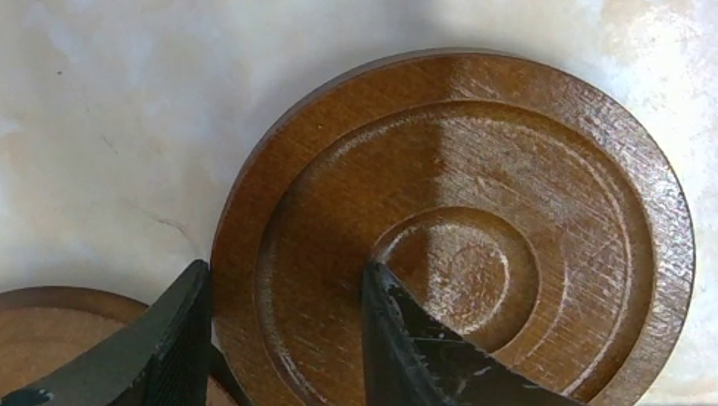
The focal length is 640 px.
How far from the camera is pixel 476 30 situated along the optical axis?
0.14m

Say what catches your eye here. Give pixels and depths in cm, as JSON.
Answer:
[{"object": "tan coaster", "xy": [22, 345], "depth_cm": 15.1}, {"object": "ringed coaster", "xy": [476, 241], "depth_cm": 14.5}]

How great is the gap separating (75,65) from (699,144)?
14.2 centimetres

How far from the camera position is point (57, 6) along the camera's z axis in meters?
0.13

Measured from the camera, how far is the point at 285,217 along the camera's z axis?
5.57 inches

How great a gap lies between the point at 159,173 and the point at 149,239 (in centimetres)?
1.7

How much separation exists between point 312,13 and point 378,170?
0.121 ft

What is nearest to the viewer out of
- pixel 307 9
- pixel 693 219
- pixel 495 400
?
pixel 495 400

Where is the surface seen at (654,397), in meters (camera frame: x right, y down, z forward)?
(0.075, 0.050, 0.172)

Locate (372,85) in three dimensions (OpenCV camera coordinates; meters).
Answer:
(0.002, -0.024, 0.133)

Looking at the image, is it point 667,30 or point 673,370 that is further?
point 673,370

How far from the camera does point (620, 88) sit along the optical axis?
14.6 cm

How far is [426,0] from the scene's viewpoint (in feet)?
0.45

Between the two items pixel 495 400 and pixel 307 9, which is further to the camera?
pixel 307 9

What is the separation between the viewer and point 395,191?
14.0cm

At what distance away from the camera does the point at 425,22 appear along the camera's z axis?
5.48 inches

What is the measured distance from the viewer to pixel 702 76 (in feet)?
0.48

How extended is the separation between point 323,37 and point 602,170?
66 millimetres
